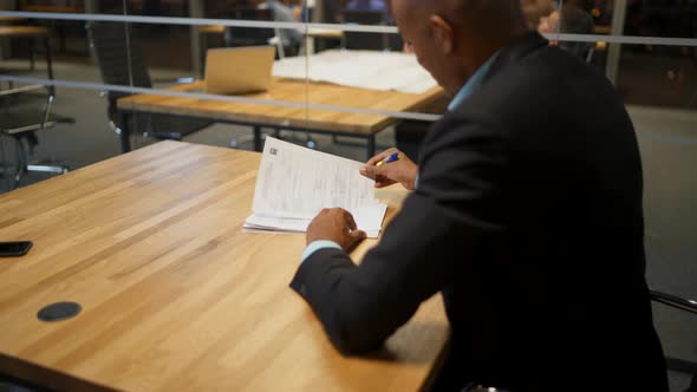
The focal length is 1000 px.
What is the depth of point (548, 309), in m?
1.746
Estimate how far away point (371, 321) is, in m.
1.720
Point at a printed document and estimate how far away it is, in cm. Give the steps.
Pixel: (310, 190)
Edges: (256, 182), (386, 207)
Span in the image = √((386 − 256)² + (207 − 182)²) = 132 px
True span ≈ 28.7 cm
Depth = focal length × true span / span in the image = 1000 × 28.7 / 132 = 217.4 cm
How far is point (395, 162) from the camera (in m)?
2.272
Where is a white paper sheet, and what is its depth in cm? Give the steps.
Pixel: (359, 70)
Edges: (274, 64), (435, 80)
Span in the image = √((435 − 274)² + (80 − 64)²) = 162 px
True span ≈ 57.8 cm
Depth = focal length × true span / span in the image = 1000 × 57.8 / 162 = 356.8 cm
